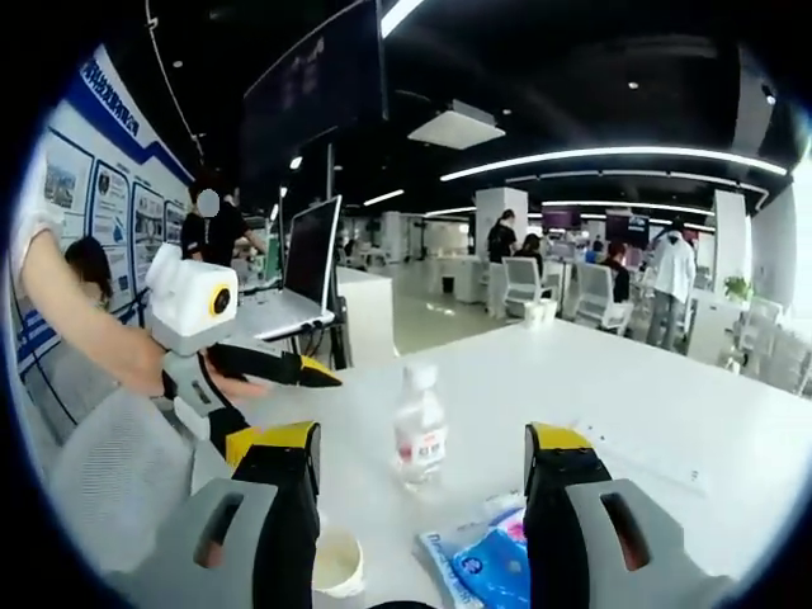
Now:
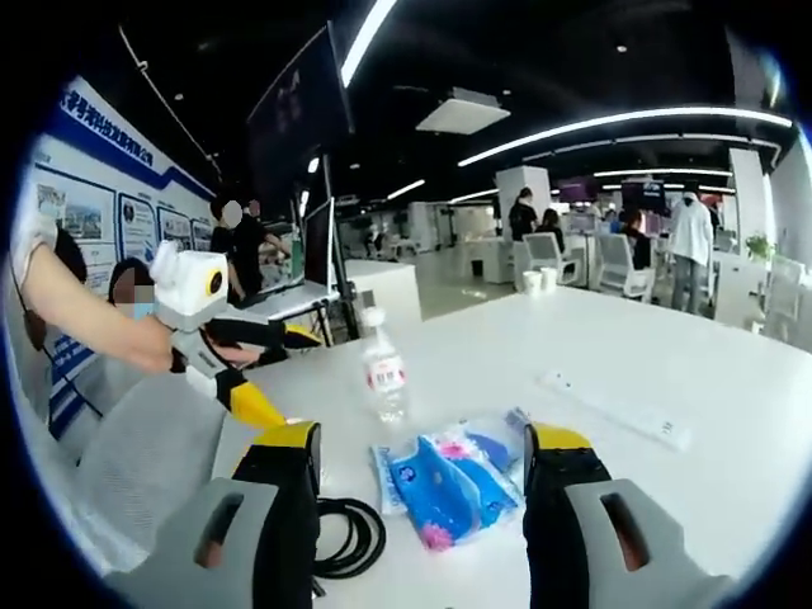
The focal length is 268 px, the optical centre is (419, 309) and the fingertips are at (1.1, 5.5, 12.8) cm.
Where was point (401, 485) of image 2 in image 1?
[467, 579]
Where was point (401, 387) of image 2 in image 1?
[441, 458]
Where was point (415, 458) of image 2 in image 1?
[479, 547]
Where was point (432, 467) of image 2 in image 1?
[504, 556]
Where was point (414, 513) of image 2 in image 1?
[493, 607]
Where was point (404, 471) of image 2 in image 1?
[467, 563]
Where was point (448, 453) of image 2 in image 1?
[515, 535]
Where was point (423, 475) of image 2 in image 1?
[491, 563]
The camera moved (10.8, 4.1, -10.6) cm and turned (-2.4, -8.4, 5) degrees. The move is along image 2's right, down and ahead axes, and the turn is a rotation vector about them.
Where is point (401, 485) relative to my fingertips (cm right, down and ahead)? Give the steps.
In image 1: (467, 579)
Lens distortion: too large to triangulate
Depth ~ 25.2 cm
Right of the camera ~ -2.0 cm
Down from the camera ~ 19.6 cm
Offset = (right, down, depth) - fingertips = (-2.0, 19.6, 25.2) - (1.1, 5.5, 12.8) = (-3.1, 14.1, 12.4) cm
Between the fingers? no
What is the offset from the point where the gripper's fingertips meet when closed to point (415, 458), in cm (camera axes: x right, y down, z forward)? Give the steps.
In image 1: (479, 547)
Lens distortion: too large to triangulate
Depth ~ 28.0 cm
Right of the camera ~ -0.4 cm
Down from the camera ~ 17.5 cm
Offset = (right, down, depth) - fingertips = (-0.4, 17.5, 28.0) - (1.1, 5.5, 12.8) = (-1.5, 12.0, 15.2) cm
Between the fingers? no
